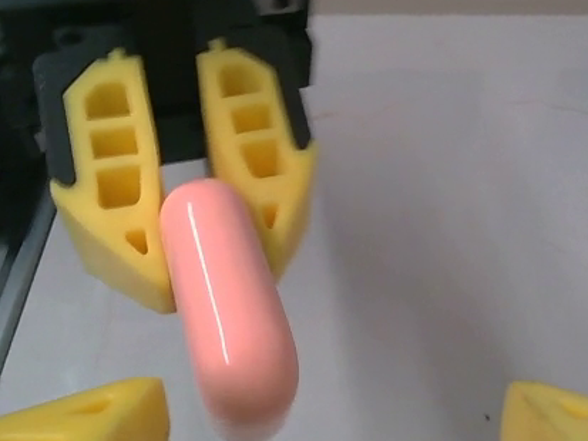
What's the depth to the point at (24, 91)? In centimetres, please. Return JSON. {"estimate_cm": 17.1}
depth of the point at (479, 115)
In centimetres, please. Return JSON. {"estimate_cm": 51.3}
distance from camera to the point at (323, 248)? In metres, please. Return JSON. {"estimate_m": 0.405}
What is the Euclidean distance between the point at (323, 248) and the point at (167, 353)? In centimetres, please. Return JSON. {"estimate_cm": 12.9}
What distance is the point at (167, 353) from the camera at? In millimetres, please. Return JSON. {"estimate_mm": 349}
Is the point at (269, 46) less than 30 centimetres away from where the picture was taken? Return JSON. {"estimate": true}
